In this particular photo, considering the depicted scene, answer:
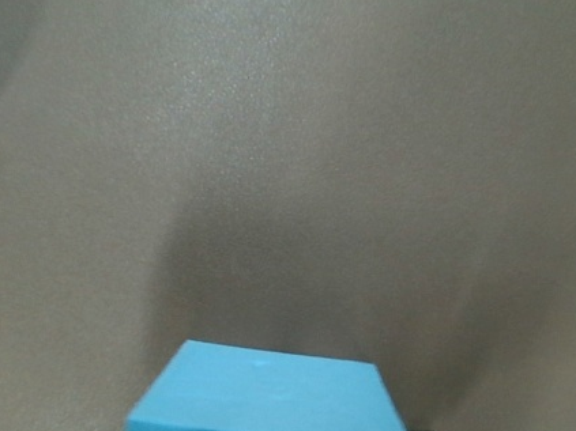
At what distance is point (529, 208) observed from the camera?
16.1cm

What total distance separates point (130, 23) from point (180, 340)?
0.316 ft

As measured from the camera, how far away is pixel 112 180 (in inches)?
6.43

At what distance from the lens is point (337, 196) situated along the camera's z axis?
162 millimetres

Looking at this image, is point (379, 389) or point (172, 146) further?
point (172, 146)

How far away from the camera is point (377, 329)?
163 mm

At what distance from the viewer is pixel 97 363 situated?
0.165 meters

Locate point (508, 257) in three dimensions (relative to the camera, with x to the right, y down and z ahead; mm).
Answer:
(69, 13, 161)

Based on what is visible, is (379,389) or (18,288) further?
(18,288)

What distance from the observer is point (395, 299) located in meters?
0.163

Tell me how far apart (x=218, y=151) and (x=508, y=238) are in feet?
0.307

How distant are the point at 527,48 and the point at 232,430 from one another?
137mm

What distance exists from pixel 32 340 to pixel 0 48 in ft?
0.290

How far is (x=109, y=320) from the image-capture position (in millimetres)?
165

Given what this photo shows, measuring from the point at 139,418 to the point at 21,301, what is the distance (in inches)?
3.15

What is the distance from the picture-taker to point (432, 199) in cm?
16.1

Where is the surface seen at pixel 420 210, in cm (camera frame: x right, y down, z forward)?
(4.1, -0.2, 16.1)

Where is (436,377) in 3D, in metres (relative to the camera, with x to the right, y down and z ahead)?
(0.048, 0.052, 0.163)

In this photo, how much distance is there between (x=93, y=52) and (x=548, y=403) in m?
0.179

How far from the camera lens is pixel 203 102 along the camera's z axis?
162mm
